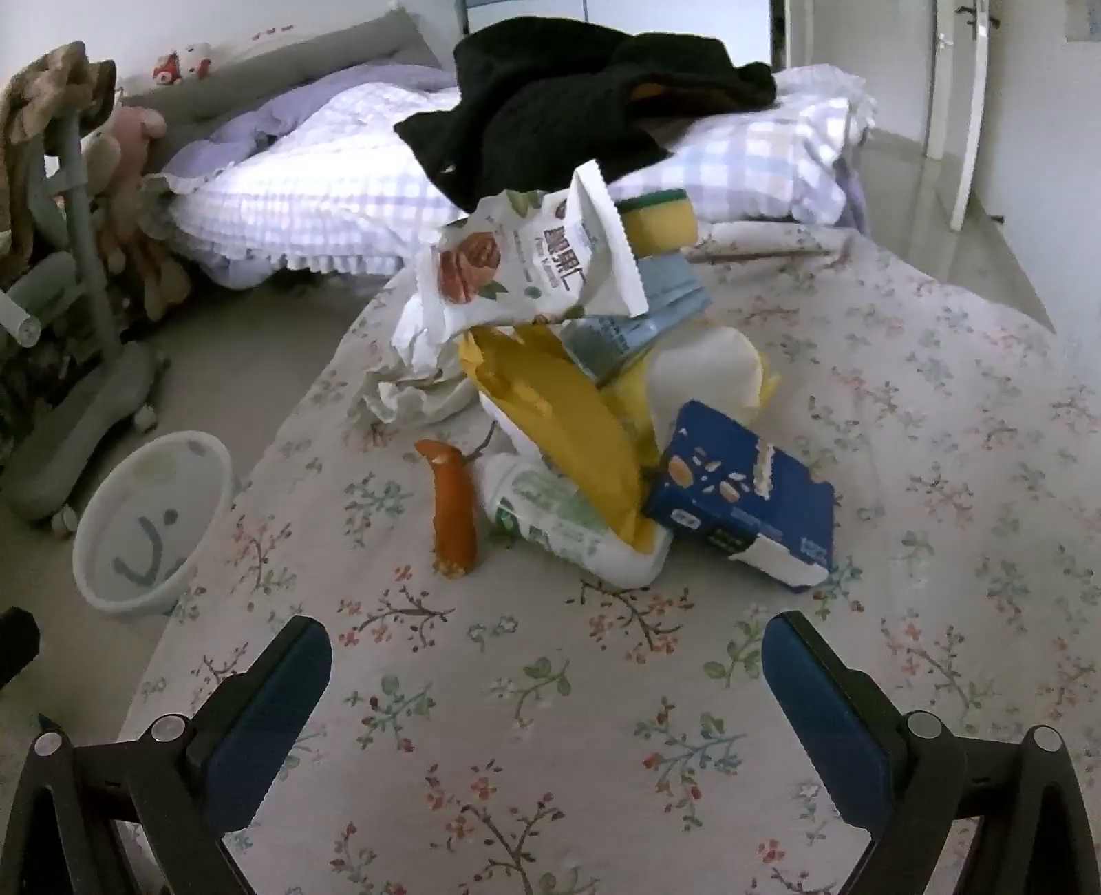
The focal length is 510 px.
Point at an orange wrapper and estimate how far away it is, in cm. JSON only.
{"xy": [455, 510], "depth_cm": 24.4}
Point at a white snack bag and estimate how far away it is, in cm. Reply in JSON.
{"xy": [537, 262], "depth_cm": 21.2}
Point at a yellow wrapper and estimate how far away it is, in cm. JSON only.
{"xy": [558, 414], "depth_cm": 20.8}
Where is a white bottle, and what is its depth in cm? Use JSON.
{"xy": [558, 517], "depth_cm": 23.9}
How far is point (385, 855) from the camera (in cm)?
15.7
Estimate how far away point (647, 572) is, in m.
0.223
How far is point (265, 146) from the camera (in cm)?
105.3
